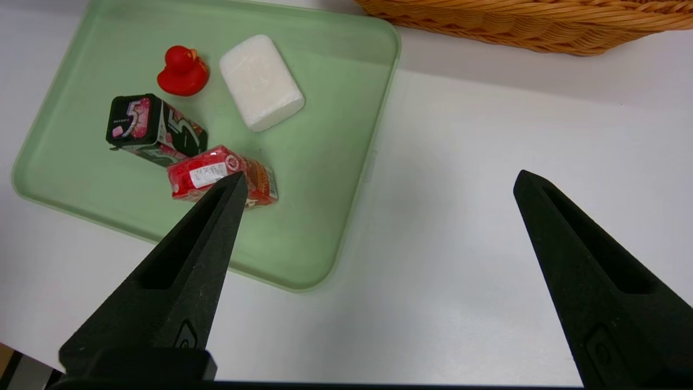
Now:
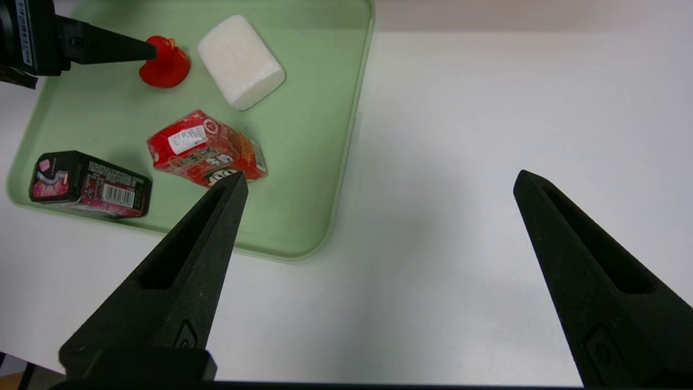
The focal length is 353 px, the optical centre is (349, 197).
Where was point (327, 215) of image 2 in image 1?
[334, 250]
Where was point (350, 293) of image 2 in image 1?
[349, 329]
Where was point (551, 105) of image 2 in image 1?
[561, 169]
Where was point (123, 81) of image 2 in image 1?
[138, 79]
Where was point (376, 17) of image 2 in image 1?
[400, 55]
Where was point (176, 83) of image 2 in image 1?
[193, 92]
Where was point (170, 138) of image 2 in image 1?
[191, 172]
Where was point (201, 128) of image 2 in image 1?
[223, 165]
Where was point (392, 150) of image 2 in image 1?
[404, 193]
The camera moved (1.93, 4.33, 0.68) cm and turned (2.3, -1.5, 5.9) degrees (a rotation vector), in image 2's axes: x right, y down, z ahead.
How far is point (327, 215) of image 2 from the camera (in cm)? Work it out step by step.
In image 1: (334, 250)
Lens distortion: small
Corrected for the turn = (334, 250) rotated by (-2.3, 1.5, -5.9) degrees = (349, 265)
Parallax in y = 265 - 215 = 50 px
Pixels from centre = 265 - 197 = 68 px
Depth = (focal length * move down - pixels from centre * move ahead) / parallax = (353 * 4.33 - 68 * 0.68) / 50 = (1528.49 - 46.24) / 50 = 1482.25 / 50 = 29.6 cm
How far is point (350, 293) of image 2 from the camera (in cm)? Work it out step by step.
In image 1: (349, 329)
Lens distortion: small
Corrected for the turn = (349, 329) rotated by (-2.3, 1.5, -5.9) degrees = (373, 344)
Parallax in y = 344 - 293 = 51 px
Pixels from centre = 344 - 197 = 147 px
Depth = (focal length * move down - pixels from centre * move ahead) / parallax = (353 * 4.33 - 147 * 0.68) / 51 = (1528.49 - 99.96) / 51 = 1428.53 / 51 = 28.0 cm
